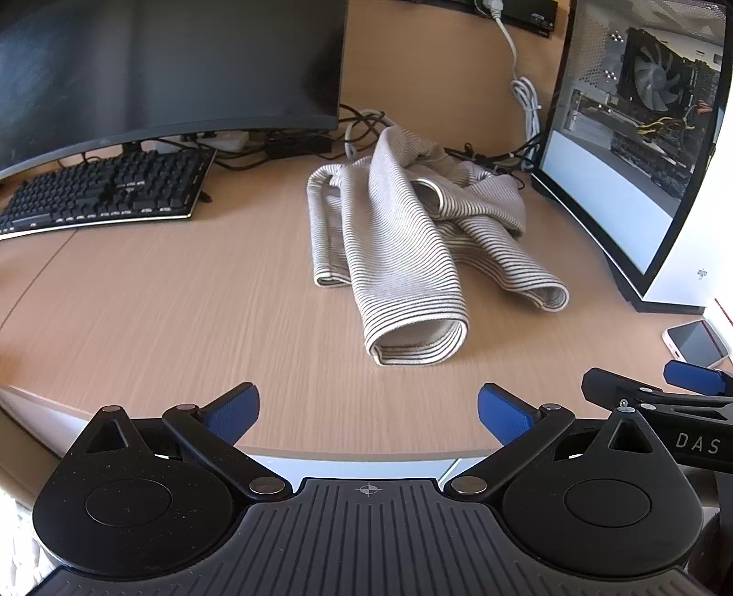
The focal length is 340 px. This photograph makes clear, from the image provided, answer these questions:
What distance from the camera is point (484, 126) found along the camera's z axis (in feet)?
1.874

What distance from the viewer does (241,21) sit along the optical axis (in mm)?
280

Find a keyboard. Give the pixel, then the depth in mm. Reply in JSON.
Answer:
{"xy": [105, 193], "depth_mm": 327}

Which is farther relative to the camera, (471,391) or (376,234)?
(376,234)

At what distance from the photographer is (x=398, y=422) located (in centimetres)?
20.4

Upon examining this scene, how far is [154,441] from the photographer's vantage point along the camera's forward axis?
0.076 meters

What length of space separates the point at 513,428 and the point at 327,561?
8.2 centimetres

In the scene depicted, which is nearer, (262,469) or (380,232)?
(262,469)

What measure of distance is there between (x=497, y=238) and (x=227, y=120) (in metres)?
0.348

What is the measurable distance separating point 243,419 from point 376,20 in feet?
2.014

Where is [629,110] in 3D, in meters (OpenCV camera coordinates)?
(0.366, -0.268, 0.321)

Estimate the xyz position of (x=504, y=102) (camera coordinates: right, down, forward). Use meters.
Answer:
(0.254, -0.379, 0.537)

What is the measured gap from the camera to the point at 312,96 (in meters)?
0.354

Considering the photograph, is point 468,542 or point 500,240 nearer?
point 468,542

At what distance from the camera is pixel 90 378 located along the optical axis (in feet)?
0.609

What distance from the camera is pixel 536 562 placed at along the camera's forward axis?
36 millimetres

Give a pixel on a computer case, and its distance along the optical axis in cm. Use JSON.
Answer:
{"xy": [641, 137], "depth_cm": 32.0}

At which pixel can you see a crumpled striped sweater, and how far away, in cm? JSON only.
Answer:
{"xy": [412, 238], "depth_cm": 26.2}

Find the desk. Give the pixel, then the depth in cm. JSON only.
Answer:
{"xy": [183, 321], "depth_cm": 24.2}

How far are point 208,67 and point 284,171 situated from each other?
0.203 metres

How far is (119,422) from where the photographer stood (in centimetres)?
6.9
